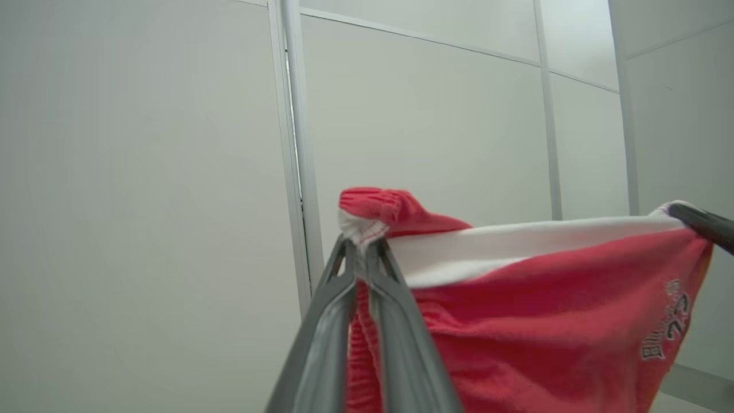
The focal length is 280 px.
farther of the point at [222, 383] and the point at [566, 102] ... The point at [566, 102].
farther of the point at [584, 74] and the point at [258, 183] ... The point at [584, 74].
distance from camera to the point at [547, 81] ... 104.0 centimetres.
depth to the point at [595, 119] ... 109.4 centimetres.
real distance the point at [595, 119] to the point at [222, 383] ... 151.6 centimetres.
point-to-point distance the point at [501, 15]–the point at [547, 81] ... 29.6 centimetres.
